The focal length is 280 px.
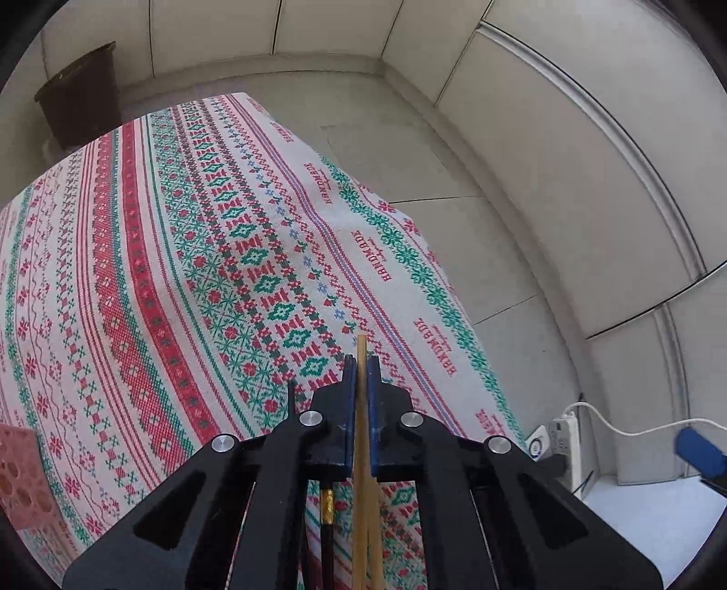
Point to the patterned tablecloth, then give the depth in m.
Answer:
(191, 272), 0.133 m

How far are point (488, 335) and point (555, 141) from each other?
424 millimetres

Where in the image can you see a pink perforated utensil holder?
[21, 477]

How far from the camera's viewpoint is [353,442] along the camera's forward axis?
0.071 metres

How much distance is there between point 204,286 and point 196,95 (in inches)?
34.44

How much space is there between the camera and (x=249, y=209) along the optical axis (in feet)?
0.522

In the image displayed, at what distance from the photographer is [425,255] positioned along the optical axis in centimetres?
19.4

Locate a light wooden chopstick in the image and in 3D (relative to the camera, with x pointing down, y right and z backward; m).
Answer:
(361, 454), at (0.065, -0.001, -0.102)

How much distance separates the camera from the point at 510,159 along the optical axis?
1.730 ft

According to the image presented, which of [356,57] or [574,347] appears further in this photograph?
[356,57]

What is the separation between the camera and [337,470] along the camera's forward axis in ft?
0.205

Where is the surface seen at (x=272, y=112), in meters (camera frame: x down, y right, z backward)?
(-0.498, -0.246, -0.609)

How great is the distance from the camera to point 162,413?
10.9 centimetres

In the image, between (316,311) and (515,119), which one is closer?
(316,311)

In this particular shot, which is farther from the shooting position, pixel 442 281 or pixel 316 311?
pixel 442 281

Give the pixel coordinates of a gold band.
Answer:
(327, 504)

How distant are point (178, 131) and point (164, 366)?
7.97 inches

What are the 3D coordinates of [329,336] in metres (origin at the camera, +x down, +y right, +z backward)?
(0.022, -0.019, -0.152)

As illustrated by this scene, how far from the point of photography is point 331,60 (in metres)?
0.729

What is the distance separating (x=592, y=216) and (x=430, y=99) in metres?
0.568

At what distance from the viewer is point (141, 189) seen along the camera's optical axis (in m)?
0.146
